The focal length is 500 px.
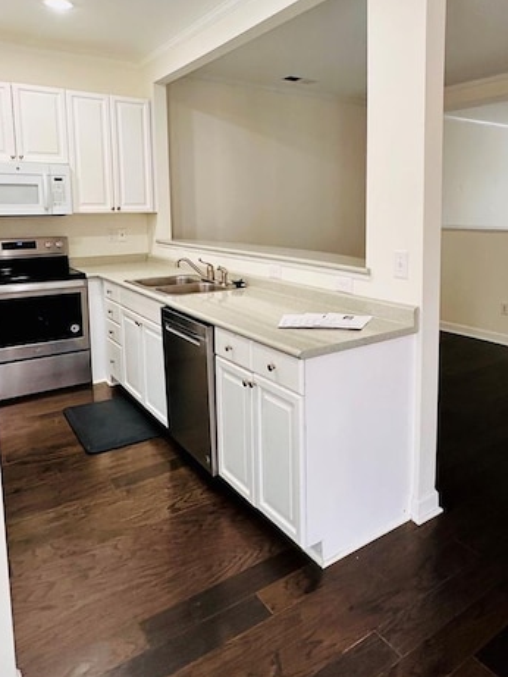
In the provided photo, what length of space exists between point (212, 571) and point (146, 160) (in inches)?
139

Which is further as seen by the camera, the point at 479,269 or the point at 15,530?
the point at 479,269

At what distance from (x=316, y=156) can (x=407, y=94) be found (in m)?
4.15

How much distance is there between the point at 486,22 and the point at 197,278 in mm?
2937

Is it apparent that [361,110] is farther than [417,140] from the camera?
Yes

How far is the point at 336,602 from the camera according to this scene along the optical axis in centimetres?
200

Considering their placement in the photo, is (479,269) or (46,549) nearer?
(46,549)

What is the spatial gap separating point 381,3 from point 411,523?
2.39 meters

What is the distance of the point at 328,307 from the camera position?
100 inches

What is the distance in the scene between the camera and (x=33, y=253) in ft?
12.9

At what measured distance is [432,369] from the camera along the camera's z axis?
2.28m

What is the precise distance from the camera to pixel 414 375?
7.40 feet

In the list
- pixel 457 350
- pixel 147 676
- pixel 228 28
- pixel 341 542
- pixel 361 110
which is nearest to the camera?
pixel 147 676

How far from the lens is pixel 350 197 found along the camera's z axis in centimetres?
643

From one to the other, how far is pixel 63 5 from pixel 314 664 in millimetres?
3920

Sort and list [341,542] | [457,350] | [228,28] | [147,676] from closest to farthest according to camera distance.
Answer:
[147,676]
[341,542]
[228,28]
[457,350]

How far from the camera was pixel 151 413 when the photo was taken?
3.48m

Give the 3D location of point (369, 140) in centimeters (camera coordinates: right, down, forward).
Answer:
(55, -95, 222)

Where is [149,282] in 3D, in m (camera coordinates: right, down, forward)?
(-0.74, -0.45, 3.72)

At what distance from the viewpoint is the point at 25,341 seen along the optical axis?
155 inches

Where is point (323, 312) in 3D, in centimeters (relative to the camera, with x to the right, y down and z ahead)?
(36, -15, 247)

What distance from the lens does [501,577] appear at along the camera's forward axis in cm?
207

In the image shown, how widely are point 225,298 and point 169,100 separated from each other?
9.51ft
